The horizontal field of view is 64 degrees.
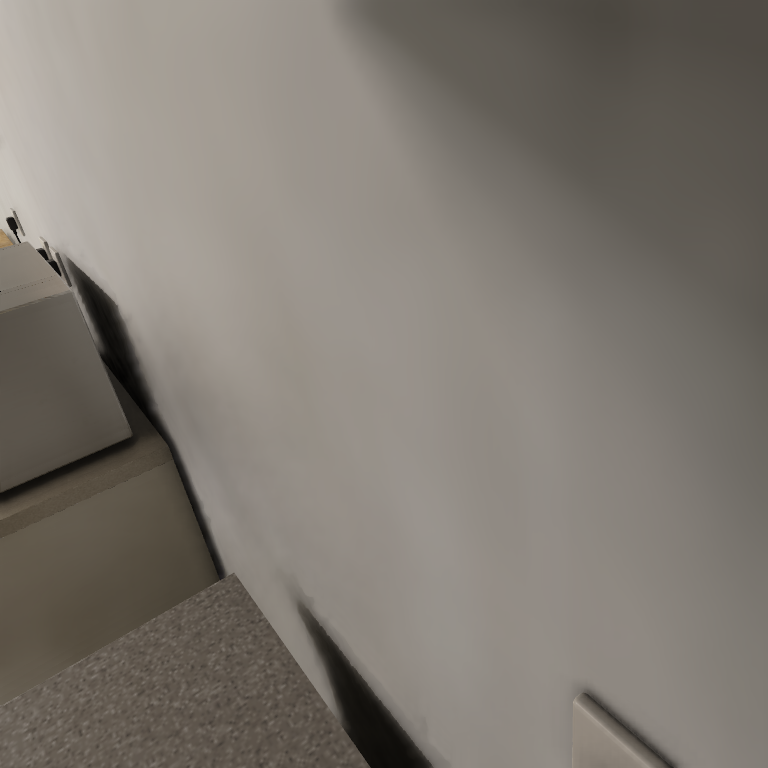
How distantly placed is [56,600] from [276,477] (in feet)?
2.314

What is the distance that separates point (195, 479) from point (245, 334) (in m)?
0.614

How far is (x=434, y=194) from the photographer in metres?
0.226

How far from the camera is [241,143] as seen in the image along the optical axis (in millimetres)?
348

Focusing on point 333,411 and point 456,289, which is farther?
point 333,411

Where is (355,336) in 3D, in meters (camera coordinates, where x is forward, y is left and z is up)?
(0.326, 0.015, 0.025)

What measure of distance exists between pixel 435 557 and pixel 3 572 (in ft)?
2.983

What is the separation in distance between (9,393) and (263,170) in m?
0.803

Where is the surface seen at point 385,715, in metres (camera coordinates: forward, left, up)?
(0.596, -0.001, -0.322)

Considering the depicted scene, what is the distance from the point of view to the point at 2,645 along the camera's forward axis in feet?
3.322

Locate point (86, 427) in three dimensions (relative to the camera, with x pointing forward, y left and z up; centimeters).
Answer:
(102.9, 49.9, -7.3)

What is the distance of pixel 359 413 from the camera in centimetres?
36.1

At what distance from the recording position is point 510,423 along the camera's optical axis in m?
0.243

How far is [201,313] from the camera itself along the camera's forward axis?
568mm

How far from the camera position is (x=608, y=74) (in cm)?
15.3

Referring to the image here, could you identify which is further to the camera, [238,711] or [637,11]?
[238,711]

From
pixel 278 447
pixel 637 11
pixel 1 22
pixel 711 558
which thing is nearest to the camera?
pixel 637 11

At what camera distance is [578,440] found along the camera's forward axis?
0.215 metres

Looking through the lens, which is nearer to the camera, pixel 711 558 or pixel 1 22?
pixel 711 558

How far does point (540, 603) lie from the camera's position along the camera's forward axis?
0.278 meters

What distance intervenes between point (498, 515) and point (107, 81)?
1.613ft

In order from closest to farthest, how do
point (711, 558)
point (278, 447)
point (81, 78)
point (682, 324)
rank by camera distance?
point (682, 324)
point (711, 558)
point (278, 447)
point (81, 78)

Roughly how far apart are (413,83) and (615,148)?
8.4 cm
